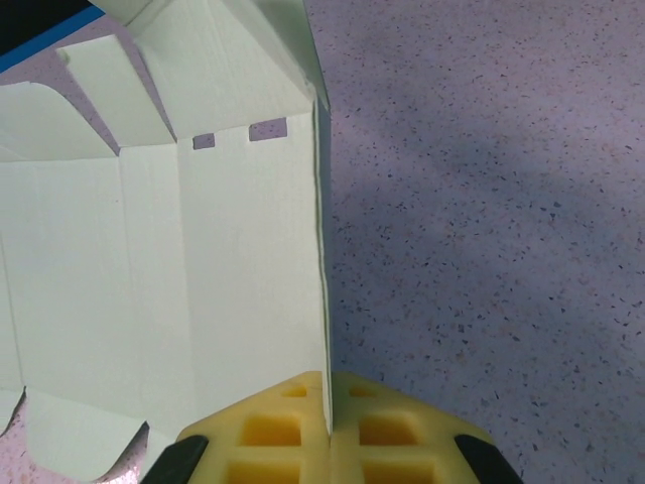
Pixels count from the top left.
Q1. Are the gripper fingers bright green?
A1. No, they're yellow.

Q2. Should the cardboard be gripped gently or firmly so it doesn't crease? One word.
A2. Gently

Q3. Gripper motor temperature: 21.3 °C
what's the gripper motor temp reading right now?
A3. 21.3 °C

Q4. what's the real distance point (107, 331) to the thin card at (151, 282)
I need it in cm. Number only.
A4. 4.3

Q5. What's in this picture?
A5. A yellow gripper is pinching the edge of an unfolded white cardboard box over a speckled floor-like surface.

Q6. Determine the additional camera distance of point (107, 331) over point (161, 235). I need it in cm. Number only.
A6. 2.6

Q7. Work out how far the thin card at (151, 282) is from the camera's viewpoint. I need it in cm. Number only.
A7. 16.1

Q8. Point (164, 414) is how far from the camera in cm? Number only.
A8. 17.8

